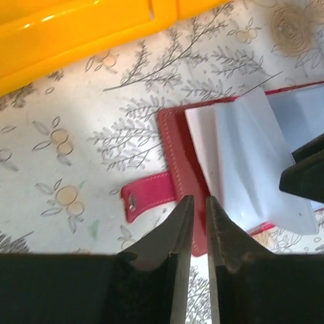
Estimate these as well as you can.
Operator: Need to know how long the short red strap at [146, 195] is before moving on. In cm, please. Leave out the unit.
Robot: 3.6
Operator: Before I do anything, I need to know how wide the short red strap at [146, 195] is. In cm, please. Leave out the unit.
Robot: 2.1
Operator: I'm wondering how far the short red strap at [146, 195] is from the card holder at [178, 152]. In cm, please. Leave out the unit.
Robot: 3.6
